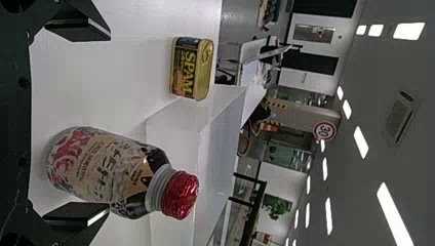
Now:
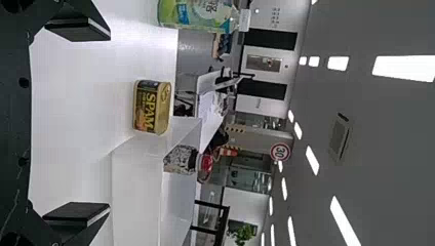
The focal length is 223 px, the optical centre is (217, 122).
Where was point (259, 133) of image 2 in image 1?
[302, 110]
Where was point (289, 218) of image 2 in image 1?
[328, 200]
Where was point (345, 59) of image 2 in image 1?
[418, 26]
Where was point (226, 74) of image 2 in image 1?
[272, 43]
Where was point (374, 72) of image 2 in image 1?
out of view
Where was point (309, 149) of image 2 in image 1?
[358, 129]
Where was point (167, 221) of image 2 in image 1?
[204, 194]
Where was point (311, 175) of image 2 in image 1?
[357, 158]
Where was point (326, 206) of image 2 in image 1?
[372, 192]
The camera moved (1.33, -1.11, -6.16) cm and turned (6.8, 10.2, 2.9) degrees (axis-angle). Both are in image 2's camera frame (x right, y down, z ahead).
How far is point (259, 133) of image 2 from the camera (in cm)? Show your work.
In image 1: (302, 110)
Lens distortion: small
With the camera's turn undone = (302, 110) rotated by (-6.8, -10.2, -2.9) degrees = (259, 133)
Disparity in x = 259 - 259 = 0 px, too small to triangulate
Depth by eye ~ 835.4 cm
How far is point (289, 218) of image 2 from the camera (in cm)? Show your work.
In image 1: (328, 200)
Lens distortion: small
With the camera's turn undone = (328, 200) rotated by (-6.8, -10.2, -2.9) degrees = (290, 220)
Disparity in y = 220 - 218 = 2 px, too small to triangulate
Depth by eye ~ 674.3 cm
